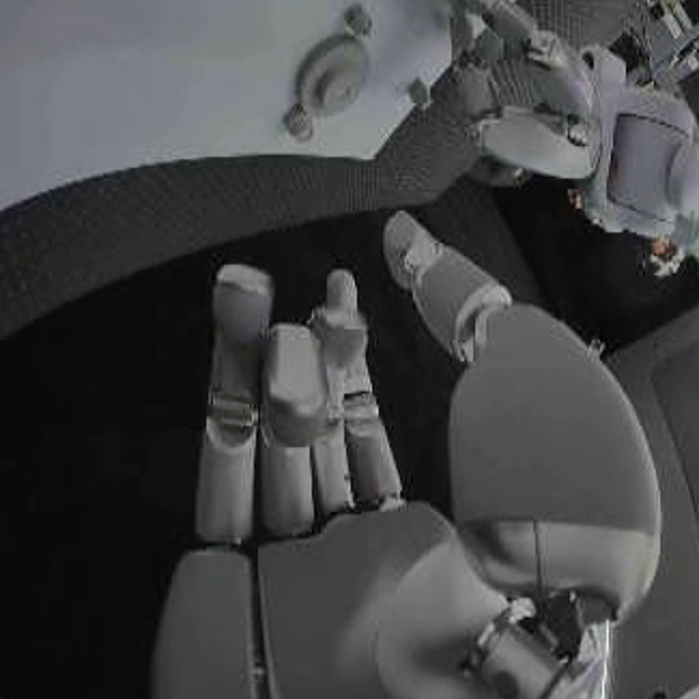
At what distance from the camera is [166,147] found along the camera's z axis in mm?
154

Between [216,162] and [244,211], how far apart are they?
82mm

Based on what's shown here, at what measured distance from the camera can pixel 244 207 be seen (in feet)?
0.907

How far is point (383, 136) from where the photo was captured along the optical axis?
32.0 centimetres

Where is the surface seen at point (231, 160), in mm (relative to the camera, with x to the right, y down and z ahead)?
(-100, -120, 209)

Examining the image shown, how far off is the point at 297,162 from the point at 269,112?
0.082 m

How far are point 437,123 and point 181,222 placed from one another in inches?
14.06

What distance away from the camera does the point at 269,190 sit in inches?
11.06

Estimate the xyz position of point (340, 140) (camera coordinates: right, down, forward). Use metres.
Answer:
(-0.015, -0.176, 0.280)

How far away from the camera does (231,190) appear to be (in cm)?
24.1

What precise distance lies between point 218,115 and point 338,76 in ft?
0.281

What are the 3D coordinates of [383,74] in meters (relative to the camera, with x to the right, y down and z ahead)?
(0.023, -0.200, 0.217)

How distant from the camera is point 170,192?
19.1cm

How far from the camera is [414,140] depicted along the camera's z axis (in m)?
0.378

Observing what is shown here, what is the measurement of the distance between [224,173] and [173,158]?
5.5cm

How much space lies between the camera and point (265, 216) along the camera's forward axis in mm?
318

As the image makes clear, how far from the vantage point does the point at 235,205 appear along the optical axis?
26.4 centimetres
